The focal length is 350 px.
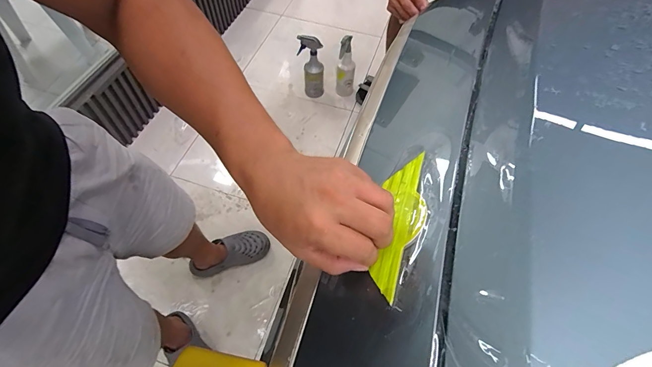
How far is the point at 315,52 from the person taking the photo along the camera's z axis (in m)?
1.52

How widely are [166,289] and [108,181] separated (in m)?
0.72

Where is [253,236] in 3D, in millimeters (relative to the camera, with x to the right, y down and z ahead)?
(-253, 186, 1202)

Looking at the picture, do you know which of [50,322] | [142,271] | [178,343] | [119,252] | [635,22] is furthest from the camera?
[142,271]

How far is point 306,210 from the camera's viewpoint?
9.84 inches

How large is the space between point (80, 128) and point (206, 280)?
767 mm

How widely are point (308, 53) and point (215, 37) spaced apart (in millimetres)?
1336

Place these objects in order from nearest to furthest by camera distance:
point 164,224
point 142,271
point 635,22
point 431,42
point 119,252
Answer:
point 635,22, point 119,252, point 164,224, point 142,271, point 431,42

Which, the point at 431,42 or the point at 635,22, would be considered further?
the point at 431,42

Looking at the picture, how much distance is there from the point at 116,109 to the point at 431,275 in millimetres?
953

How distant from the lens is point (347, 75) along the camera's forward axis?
64.70 inches

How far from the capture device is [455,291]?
0.836 feet

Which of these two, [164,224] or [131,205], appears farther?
[164,224]

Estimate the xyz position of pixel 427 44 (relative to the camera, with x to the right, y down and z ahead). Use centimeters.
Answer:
(41.1, -55.8, 139.1)

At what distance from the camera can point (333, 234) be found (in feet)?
0.81

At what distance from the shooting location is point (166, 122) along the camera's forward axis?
4.939 ft

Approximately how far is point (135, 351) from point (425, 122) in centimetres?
140.3

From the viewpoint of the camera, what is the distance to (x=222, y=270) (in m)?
1.15

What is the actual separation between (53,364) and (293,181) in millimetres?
488

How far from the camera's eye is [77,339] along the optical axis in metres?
0.50

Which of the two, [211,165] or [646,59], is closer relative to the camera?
[646,59]

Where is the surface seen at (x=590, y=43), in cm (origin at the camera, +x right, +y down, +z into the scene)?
(27.4, -14.5, 35.8)

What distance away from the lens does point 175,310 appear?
111.8 centimetres
